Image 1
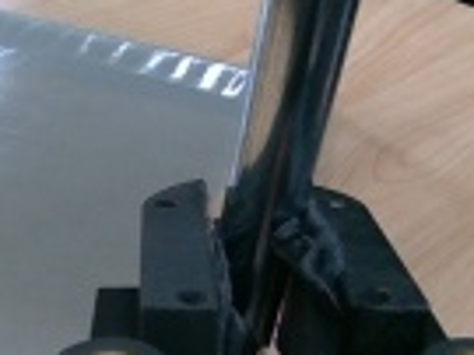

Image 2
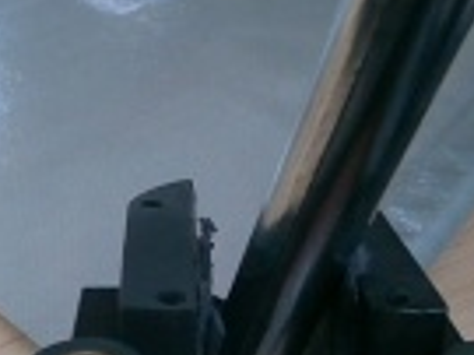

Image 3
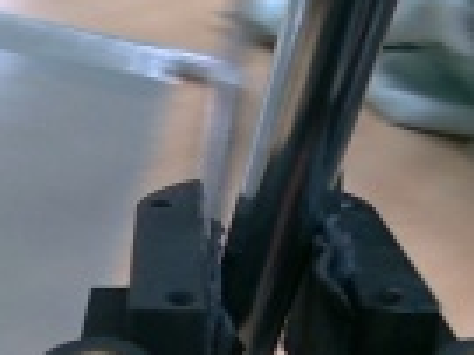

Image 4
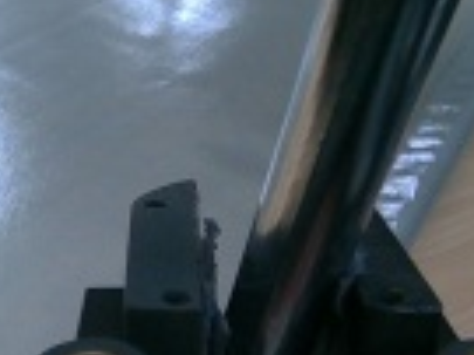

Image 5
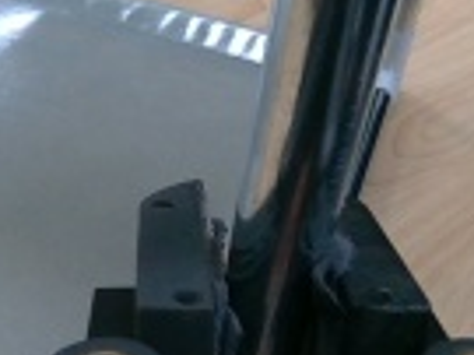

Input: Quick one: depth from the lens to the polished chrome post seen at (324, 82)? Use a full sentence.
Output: From the lens, the polished chrome post seen at (324, 82) is about 0.076 metres away.
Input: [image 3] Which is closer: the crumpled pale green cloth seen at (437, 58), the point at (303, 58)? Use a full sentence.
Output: Comparing how far the crumpled pale green cloth seen at (437, 58) and the point at (303, 58) are from the camera, the nearer is the point at (303, 58).
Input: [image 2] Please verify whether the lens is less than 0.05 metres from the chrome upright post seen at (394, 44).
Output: No.
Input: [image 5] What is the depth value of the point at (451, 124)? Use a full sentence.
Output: From the look of it, the point at (451, 124) is 0.330 metres from the camera.
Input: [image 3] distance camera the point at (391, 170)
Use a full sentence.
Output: The z-distance from the camera to the point at (391, 170) is 0.329 metres.
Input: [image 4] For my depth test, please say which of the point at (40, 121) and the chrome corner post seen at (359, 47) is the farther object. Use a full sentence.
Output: As for the point at (40, 121) and the chrome corner post seen at (359, 47), the farther away is the point at (40, 121).
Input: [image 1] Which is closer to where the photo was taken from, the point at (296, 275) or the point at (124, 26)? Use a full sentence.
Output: In the comparison between the point at (296, 275) and the point at (124, 26), the closer to the camera is the point at (296, 275).
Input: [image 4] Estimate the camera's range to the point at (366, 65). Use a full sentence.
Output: The image puts the point at (366, 65) at a depth of 0.071 metres.
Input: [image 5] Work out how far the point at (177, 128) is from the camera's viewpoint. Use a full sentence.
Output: The distance between the lens and the point at (177, 128) is 0.289 metres.
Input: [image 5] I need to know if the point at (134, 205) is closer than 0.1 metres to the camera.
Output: No.
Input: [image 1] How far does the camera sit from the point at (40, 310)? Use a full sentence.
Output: From the look of it, the point at (40, 310) is 0.216 metres from the camera.
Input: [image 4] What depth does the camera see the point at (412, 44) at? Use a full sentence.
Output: From where the picture was taken, the point at (412, 44) is about 0.071 metres away.
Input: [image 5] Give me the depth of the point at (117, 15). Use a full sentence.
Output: Along the camera's viewing axis, the point at (117, 15) is 0.362 metres out.
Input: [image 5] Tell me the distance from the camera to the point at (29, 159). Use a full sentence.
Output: The point at (29, 159) appears at a camera distance of 0.255 metres.
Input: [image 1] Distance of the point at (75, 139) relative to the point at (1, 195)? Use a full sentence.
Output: The vector from the point at (1, 195) to the point at (75, 139) has a length of 0.050 metres.
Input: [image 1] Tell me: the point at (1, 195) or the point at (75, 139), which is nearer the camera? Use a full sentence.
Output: Weighing the point at (1, 195) against the point at (75, 139) for camera distance, the nearer is the point at (1, 195).
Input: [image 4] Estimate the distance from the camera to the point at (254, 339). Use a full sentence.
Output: Looking through the camera, the point at (254, 339) is about 0.086 metres away.
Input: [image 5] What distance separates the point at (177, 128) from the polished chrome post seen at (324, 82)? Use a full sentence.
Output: Between the point at (177, 128) and the polished chrome post seen at (324, 82), the distance is 0.215 metres.
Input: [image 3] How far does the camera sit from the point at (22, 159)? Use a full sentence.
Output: From where the picture was taken, the point at (22, 159) is about 0.272 metres away.
